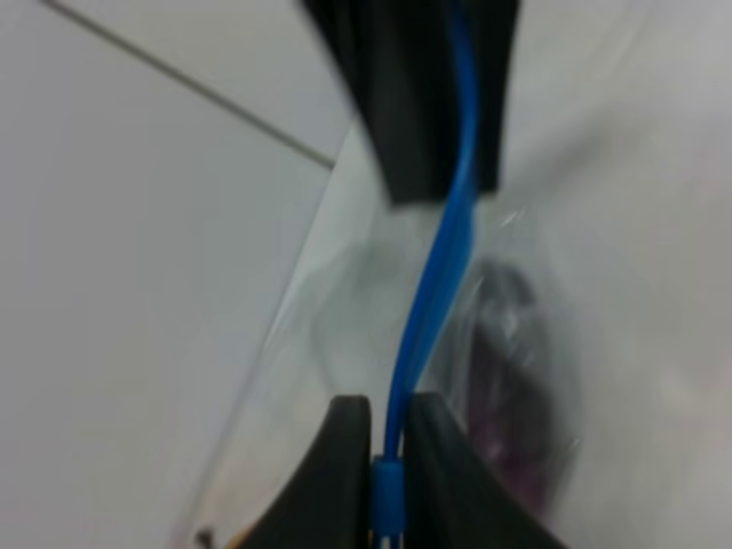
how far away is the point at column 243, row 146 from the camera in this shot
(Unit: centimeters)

59.3 cm.

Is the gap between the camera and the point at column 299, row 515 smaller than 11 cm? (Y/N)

Y.

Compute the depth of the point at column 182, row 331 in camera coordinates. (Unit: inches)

21.2 in.

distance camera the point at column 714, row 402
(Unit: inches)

7.7 in.

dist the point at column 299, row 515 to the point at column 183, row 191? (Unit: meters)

0.504 m.

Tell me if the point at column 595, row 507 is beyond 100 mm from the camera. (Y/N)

Y.

